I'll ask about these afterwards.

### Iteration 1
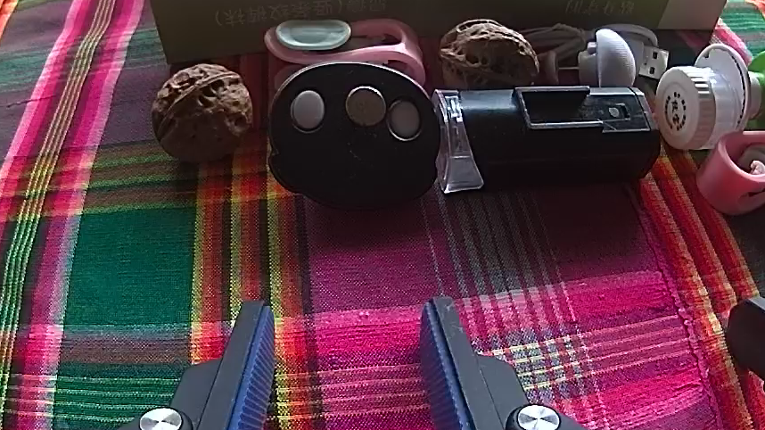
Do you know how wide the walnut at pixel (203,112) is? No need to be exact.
Best guess: 1 inch.
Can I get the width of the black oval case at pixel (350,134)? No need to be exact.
Around 2 inches across.

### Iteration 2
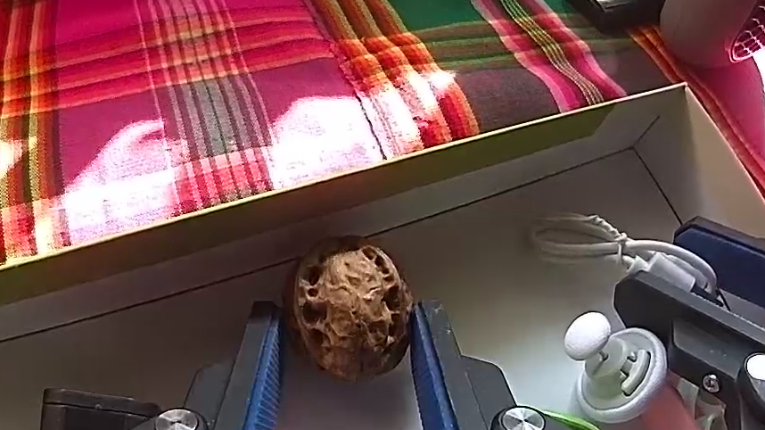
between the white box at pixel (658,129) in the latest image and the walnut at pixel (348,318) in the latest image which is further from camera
The white box is deeper.
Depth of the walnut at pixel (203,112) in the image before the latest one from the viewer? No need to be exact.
Looks like 6 inches.
